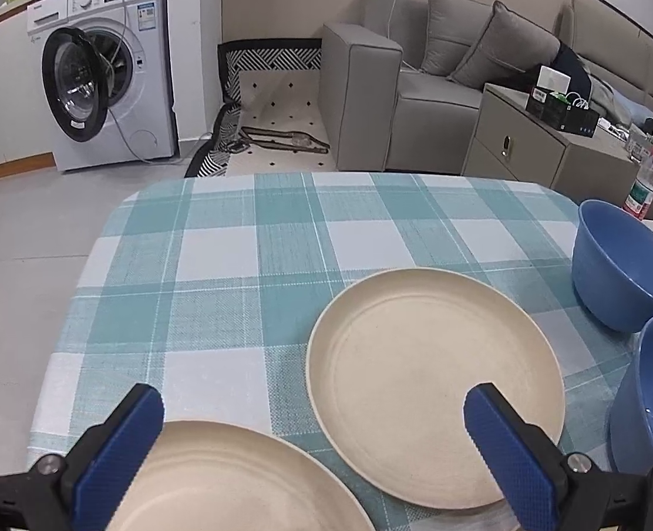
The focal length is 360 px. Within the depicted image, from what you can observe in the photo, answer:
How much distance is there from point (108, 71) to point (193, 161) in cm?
52.4

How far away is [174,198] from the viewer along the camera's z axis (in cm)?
40.1

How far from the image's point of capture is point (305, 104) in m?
1.867

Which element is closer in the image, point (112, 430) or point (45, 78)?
point (112, 430)

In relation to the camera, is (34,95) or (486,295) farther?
(34,95)

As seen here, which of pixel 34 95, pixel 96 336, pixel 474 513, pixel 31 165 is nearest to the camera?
pixel 474 513

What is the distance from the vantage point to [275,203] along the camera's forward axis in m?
0.406

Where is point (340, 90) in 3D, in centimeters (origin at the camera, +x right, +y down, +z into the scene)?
(5.4, -63.2, 119.5)

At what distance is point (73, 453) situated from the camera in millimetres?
60

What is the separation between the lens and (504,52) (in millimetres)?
1195

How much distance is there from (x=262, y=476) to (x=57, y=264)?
112.2 centimetres

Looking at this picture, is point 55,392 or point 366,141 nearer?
point 55,392

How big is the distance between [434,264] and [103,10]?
1439 millimetres

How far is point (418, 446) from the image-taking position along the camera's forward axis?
214mm

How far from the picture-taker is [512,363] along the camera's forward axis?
0.845ft

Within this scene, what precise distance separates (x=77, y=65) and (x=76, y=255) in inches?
29.75

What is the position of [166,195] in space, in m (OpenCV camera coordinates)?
(-0.195, -0.088, 0.406)

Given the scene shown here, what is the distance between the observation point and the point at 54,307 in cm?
80.3

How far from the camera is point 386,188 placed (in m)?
0.451

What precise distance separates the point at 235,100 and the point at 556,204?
1.747m

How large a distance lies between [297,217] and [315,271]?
8.7 cm

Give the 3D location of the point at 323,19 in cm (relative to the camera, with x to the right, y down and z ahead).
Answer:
(-0.5, -127.0, 154.1)

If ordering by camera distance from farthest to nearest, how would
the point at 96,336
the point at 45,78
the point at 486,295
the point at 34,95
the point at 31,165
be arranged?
the point at 31,165 > the point at 34,95 > the point at 45,78 > the point at 486,295 > the point at 96,336
